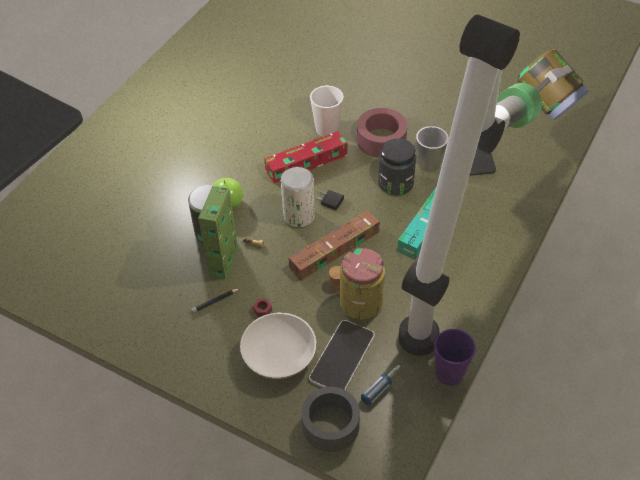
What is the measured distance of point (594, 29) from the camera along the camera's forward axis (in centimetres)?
222.0

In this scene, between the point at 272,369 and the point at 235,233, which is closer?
the point at 272,369

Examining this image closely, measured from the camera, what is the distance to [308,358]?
5.212 ft

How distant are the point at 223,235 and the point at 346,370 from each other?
1.151 feet

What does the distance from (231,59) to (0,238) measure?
2.398 ft

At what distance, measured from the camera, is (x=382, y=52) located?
2176 mm

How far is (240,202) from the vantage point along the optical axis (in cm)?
183.3

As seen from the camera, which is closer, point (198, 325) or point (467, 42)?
point (467, 42)

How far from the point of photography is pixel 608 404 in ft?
8.08

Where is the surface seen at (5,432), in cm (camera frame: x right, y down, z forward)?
(-89.2, 54.6, 243.9)

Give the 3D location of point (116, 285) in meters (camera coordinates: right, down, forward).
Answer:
(-0.409, 0.091, 1.728)

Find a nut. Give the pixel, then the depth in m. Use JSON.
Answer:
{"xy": [260, 304], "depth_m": 1.684}

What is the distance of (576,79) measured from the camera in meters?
1.57

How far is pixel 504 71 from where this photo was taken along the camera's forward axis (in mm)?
2122

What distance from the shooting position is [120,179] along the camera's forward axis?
1.91 metres

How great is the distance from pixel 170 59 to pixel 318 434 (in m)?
1.12

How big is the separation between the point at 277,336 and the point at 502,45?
73.1 cm

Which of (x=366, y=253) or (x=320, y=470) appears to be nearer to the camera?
(x=320, y=470)
